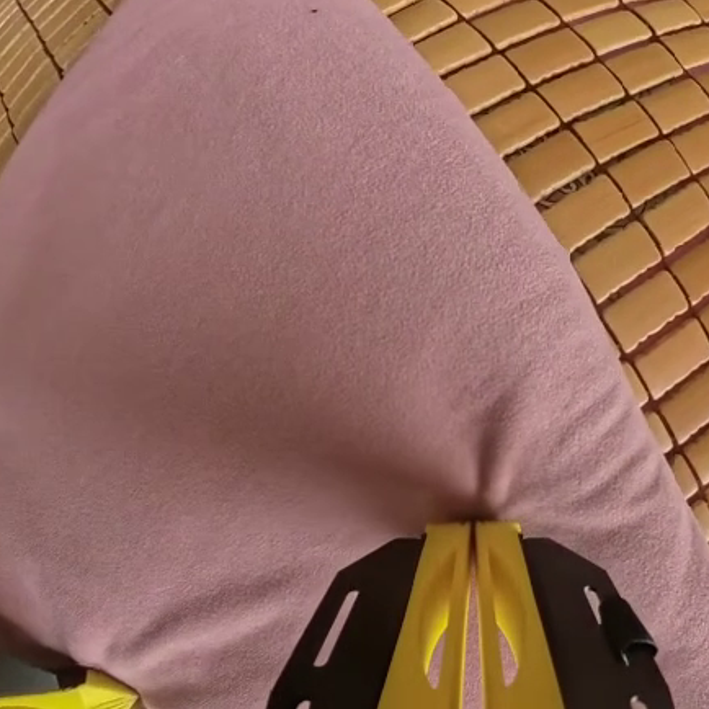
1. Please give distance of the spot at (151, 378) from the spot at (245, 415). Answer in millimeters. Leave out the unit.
49
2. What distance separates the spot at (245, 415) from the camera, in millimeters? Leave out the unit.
187
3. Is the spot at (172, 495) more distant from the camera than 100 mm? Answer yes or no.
yes
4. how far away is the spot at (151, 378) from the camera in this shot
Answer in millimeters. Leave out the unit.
198
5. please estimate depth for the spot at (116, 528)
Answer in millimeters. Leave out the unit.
194
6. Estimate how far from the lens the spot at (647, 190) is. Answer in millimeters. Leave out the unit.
198
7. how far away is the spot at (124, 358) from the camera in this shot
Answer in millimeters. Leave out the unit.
202
